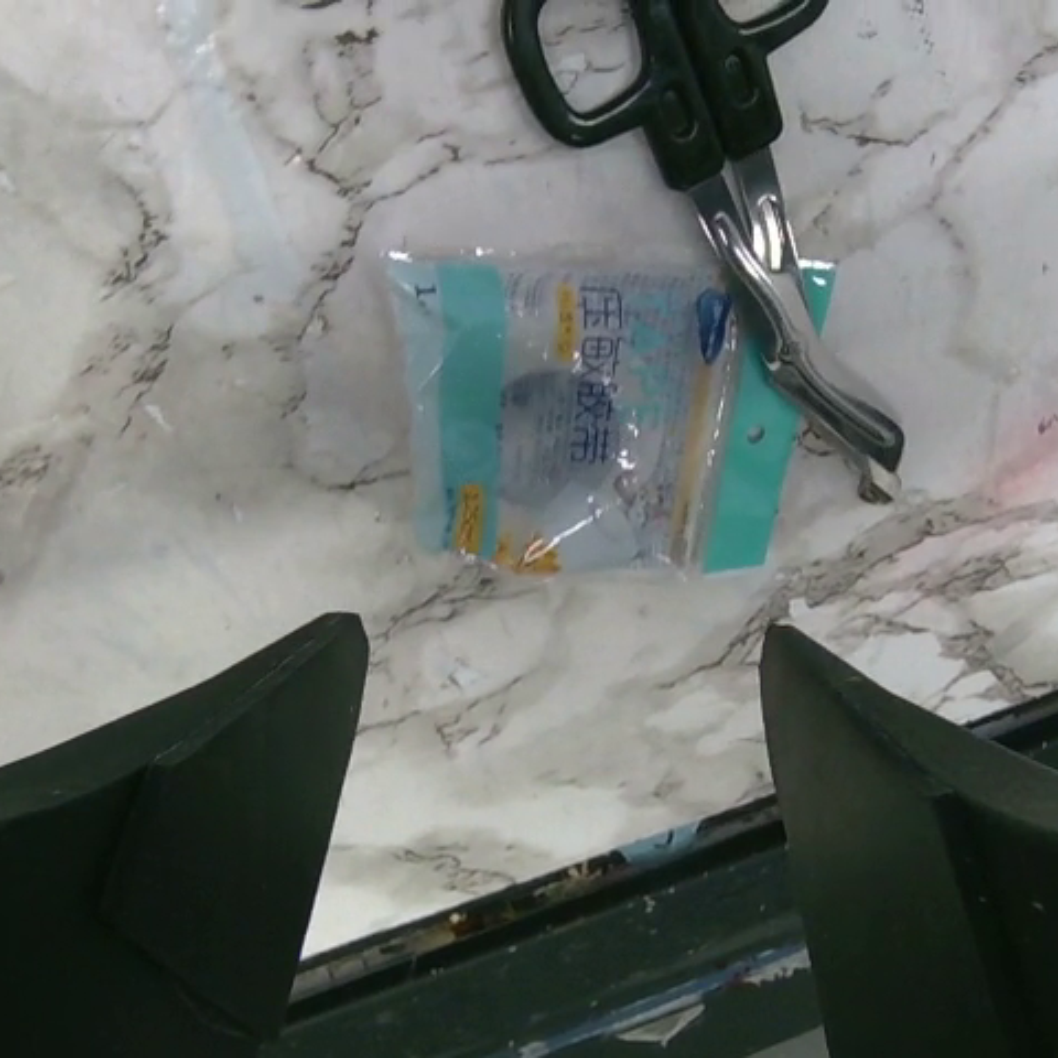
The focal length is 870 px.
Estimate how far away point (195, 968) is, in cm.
9.0
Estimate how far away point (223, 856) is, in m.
0.10
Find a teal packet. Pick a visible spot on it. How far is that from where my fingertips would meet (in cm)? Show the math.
Where the fingertips would meet: at (552, 648), depth ≈ 14.9 cm
Teal packet: at (607, 428), depth ≈ 18.3 cm
Forward = object depth - fingertip depth = 18.3 - 14.9 = 3.4 cm
Right of the fingertips ≈ 1.0 cm
Down from the fingertips ≈ -4.2 cm
Straight-line distance = sqrt(forward^2 + right^2 + down^2) = sqrt(3.4^2 + 1.0^2 + (-4.2)^2) = 5.5 cm
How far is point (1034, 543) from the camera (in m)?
0.25
